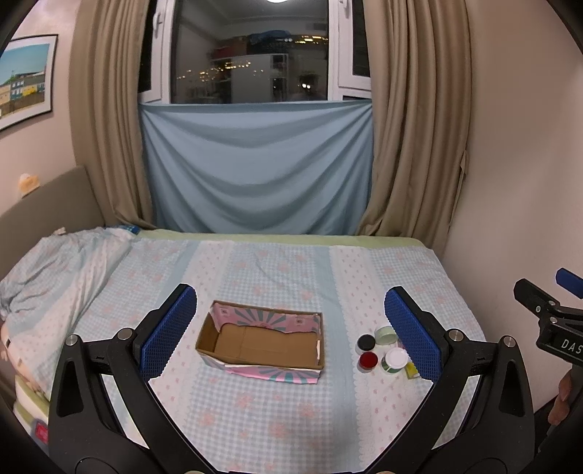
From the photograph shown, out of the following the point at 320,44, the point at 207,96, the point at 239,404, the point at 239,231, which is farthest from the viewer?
the point at 239,231

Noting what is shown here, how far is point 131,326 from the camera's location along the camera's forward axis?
57.2 centimetres

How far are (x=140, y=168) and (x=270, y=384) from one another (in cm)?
119.7

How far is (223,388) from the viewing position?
0.457 m

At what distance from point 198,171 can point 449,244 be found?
1424 mm

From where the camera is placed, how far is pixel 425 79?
0.657m

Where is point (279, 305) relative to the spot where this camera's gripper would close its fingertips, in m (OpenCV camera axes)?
(-0.041, 0.233, 0.603)

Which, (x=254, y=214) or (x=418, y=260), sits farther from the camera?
(x=254, y=214)

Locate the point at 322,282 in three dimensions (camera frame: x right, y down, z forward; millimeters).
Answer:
(118, 213, 831)

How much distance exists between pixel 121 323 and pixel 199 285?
35.4 centimetres

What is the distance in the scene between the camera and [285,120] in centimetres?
96.3

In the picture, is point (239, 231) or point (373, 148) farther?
point (239, 231)

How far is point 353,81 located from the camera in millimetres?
863

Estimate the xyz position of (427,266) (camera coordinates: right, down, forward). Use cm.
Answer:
(63.0, 18.6, 89.6)

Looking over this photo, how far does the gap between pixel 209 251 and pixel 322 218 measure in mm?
608

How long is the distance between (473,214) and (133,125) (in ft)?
5.872

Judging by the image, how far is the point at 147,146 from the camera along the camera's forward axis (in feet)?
3.360

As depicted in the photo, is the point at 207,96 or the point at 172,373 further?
the point at 207,96

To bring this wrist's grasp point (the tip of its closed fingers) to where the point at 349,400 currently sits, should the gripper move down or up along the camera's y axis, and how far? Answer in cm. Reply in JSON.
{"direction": "down", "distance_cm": 41.1}

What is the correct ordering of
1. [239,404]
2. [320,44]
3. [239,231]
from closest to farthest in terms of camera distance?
[239,404], [320,44], [239,231]

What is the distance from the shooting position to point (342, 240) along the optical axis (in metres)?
1.071

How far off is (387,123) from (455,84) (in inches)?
16.91

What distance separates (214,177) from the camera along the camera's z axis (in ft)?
3.540

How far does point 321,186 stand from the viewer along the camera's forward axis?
1.119 metres

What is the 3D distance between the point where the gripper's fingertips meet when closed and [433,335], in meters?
0.085

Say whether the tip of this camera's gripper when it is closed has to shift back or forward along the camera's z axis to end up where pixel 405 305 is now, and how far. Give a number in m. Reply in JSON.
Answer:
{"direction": "back", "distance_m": 0.042}

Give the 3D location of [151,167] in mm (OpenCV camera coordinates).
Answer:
(-810, -343, 1079)
